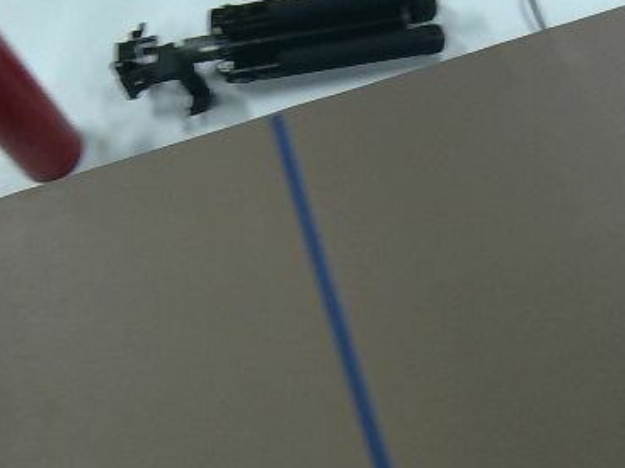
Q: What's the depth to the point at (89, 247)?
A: 50.4 centimeters
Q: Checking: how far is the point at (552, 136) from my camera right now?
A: 49.7 centimeters
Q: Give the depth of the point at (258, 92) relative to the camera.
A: 57.8 centimeters
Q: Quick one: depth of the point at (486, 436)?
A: 41.6 centimeters
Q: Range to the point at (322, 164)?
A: 51.0 centimeters
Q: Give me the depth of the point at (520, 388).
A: 42.6 centimeters
